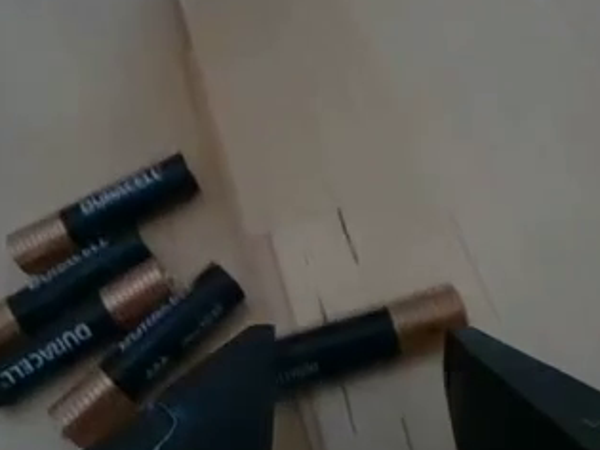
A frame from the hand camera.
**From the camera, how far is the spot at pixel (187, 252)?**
Around 5.4in

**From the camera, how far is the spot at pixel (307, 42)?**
Around 6.5in

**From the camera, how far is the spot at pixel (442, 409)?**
Around 4.5in

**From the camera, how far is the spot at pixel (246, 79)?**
Around 6.3in

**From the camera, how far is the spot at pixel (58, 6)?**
Around 7.3in

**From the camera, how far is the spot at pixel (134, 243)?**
Around 5.2in

